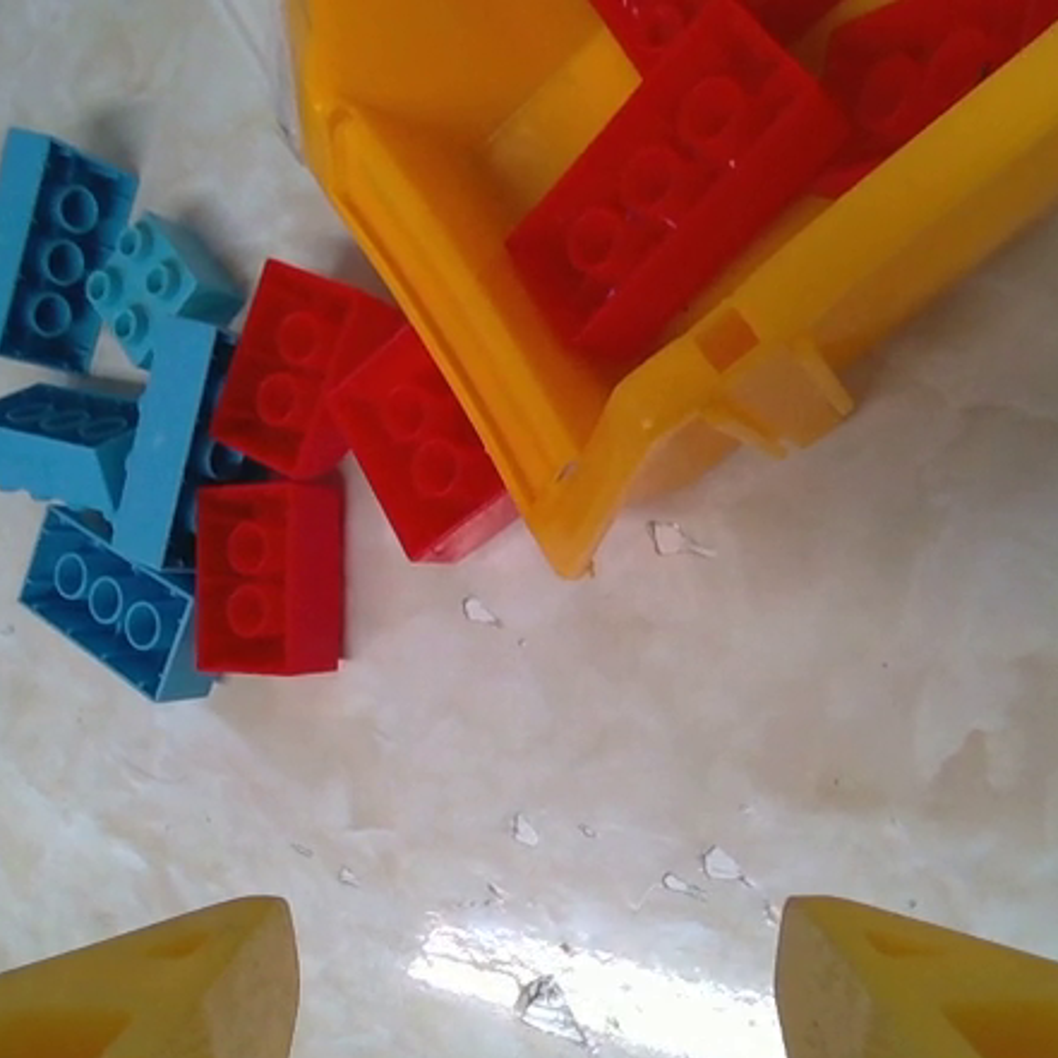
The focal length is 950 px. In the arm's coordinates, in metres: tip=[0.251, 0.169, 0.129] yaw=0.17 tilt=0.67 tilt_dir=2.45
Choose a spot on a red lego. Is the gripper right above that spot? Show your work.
Red lego: at (315, 325)
Spot straight below the gripper: (795, 772)
Offset right in the picture ≈ -0.107 m
Offset up in the picture ≈ 0.105 m
Picture right, in the arm's axes = (cos(yaw), sin(yaw)) = (cos(0.17), sin(0.17)) = (0.986, 0.169)
Picture up, in the arm's axes = (-sin(yaw), cos(yaw)) = (-0.169, 0.986)
Move = offset right · picture right + offset up · picture up = -0.107 · (0.986, 0.169) + 0.105 · (-0.169, 0.986) = (-0.123, 0.085) m
Goal = tip + move = (0.251, 0.169) + (-0.123, 0.085) = (0.128, 0.254) m
Distance to move = √((-0.123)² + 0.085²) = 0.150 m
Lined up (within 0.02 m)? 0.150 ≥ 0.02, so no
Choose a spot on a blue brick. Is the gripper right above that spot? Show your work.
Blue brick: at (58, 214)
Spot straight below the gripper: (795, 772)
Offset right in the picture ≈ -0.201 m
Offset up in the picture ≈ 0.152 m
Picture right, in the arm's axes = (cos(yaw), sin(yaw)) = (cos(0.17), sin(0.17)) = (0.986, 0.169)
Picture up, in the arm's axes = (-sin(yaw), cos(yaw)) = (-0.169, 0.986)
Move = offset right · picture right + offset up · picture up = -0.201 · (0.986, 0.169) + 0.152 · (-0.169, 0.986) = (-0.224, 0.116) m
Goal = tip + move = (0.251, 0.169) + (-0.224, 0.116) = (0.027, 0.285) m
Distance to move = √((-0.224)² + 0.116²) = 0.252 m
Lined up (within 0.02 m)? 0.252 ≥ 0.02, so no
